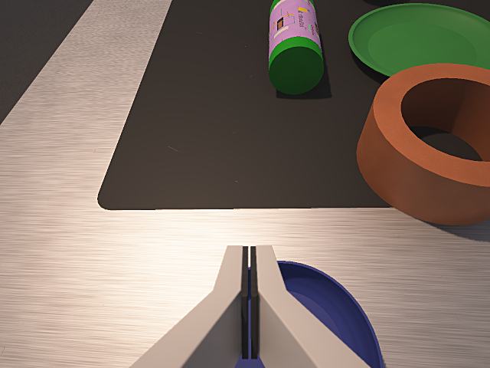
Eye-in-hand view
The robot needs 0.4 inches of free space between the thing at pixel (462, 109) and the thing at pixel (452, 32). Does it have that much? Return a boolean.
True
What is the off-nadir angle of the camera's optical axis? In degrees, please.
34
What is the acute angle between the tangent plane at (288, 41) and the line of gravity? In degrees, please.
72
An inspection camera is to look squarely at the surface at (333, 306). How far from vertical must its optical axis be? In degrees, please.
52
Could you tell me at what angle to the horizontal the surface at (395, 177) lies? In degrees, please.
90
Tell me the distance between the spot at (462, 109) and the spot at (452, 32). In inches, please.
6.1
